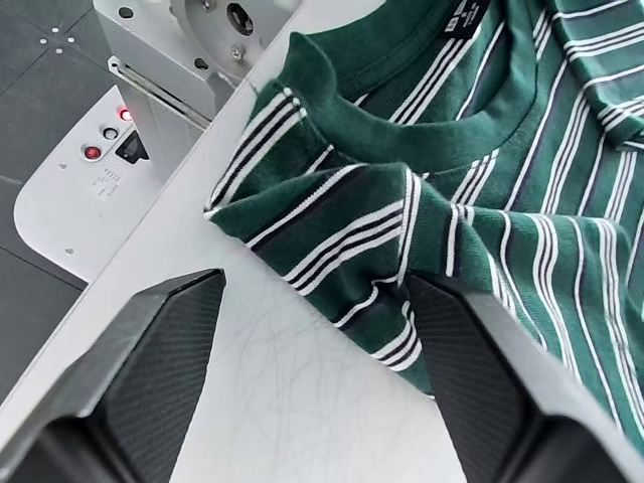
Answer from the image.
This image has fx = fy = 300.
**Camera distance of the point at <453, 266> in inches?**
4 inches

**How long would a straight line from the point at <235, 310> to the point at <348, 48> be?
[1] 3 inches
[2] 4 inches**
2

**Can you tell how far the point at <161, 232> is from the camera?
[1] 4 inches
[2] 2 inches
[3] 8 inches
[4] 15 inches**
1

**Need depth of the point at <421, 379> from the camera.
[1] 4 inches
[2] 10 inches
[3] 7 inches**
1

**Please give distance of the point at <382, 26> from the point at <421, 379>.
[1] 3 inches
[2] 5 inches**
2

